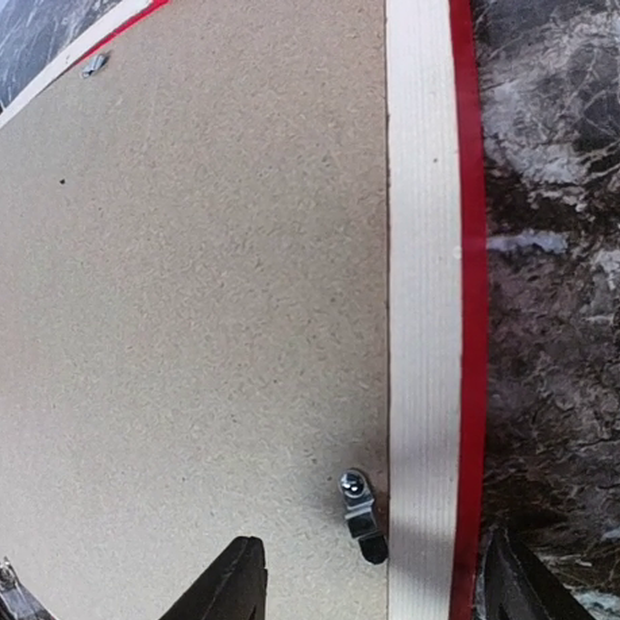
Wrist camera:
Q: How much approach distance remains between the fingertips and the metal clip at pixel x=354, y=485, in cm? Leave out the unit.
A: 1.9
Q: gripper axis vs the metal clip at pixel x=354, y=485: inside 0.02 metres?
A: Yep.
